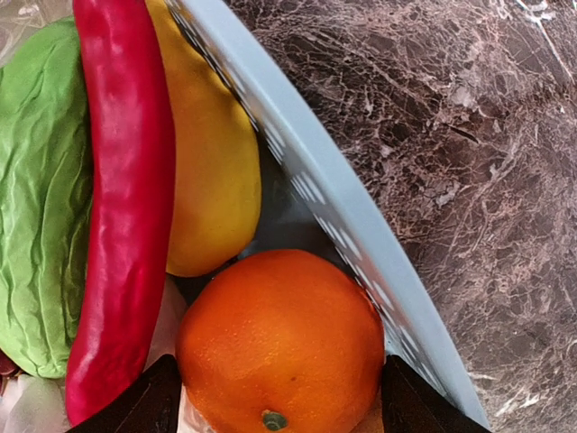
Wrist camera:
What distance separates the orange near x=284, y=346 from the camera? 7.9 centimeters
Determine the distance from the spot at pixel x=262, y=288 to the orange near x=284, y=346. 1.8 centimeters
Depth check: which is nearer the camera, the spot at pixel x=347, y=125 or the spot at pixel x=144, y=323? the spot at pixel x=144, y=323
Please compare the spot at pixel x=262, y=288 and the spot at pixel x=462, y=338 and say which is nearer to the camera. the spot at pixel x=262, y=288
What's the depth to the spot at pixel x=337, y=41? 12.5 centimeters
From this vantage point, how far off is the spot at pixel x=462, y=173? 13.1 centimeters
